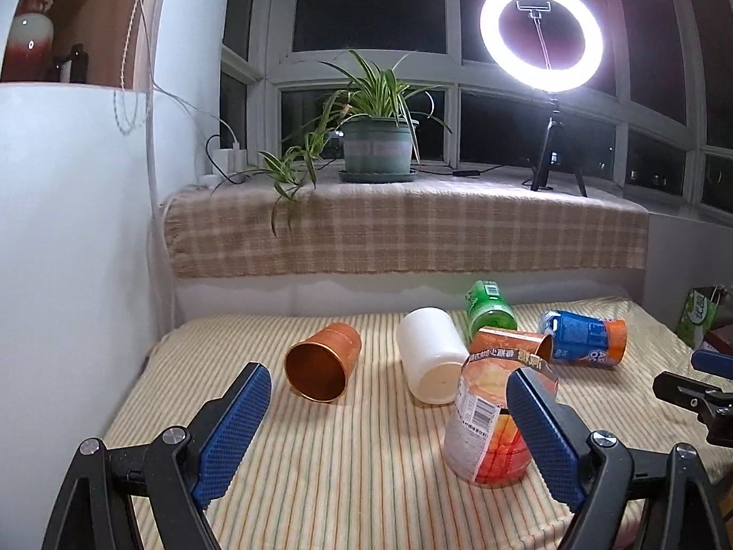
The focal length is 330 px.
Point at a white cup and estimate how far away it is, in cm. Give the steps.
Location: (433, 351)
Edge pixels: (402, 363), (466, 348)
Span in pixels = √((466 - 402)² + (363 - 348)²) = 66 px
True span ≈ 6.6 cm
Depth = focal length × true span / span in pixels = 330 × 6.6 / 66 = 33.0 cm
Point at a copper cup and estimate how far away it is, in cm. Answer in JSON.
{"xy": [320, 363], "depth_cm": 36.6}
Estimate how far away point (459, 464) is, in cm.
23.3
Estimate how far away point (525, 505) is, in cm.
20.3
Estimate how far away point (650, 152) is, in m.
1.198
